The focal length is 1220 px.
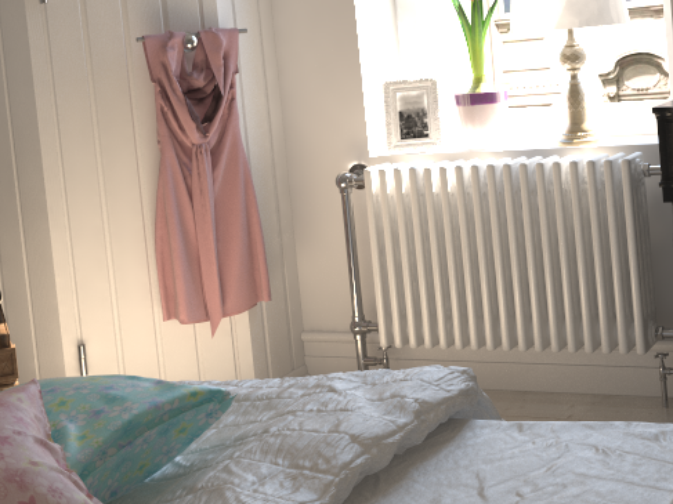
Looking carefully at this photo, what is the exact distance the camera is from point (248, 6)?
3605mm

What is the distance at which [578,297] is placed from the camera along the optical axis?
10.8 ft

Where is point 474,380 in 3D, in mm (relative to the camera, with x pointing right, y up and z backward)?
(212, -195, -1893)

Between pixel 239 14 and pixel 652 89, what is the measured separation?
1.23 metres

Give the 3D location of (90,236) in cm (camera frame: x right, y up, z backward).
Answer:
(-67, 5, -348)

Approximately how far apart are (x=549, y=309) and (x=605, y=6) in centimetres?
84

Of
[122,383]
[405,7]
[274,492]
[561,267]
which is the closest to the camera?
[274,492]

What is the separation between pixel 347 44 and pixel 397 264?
26.4 inches

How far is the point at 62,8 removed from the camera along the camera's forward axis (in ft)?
11.0

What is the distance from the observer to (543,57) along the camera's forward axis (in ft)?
11.7

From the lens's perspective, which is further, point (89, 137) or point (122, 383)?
point (89, 137)

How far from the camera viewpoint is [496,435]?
175 cm

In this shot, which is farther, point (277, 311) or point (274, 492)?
point (277, 311)

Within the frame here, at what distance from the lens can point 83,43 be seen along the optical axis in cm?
340

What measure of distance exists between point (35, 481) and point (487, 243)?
7.11 feet

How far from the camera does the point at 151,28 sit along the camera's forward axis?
343 cm

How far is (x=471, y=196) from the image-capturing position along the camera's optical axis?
3388 mm

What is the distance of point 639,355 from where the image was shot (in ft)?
11.0

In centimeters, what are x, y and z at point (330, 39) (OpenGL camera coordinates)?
(-2, 64, -364)

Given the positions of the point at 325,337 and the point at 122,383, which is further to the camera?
the point at 325,337

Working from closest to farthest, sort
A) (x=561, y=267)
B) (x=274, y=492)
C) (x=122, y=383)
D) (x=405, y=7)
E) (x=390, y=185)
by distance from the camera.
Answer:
1. (x=274, y=492)
2. (x=122, y=383)
3. (x=561, y=267)
4. (x=390, y=185)
5. (x=405, y=7)

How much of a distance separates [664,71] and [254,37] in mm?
1214

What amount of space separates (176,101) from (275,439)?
6.28 ft
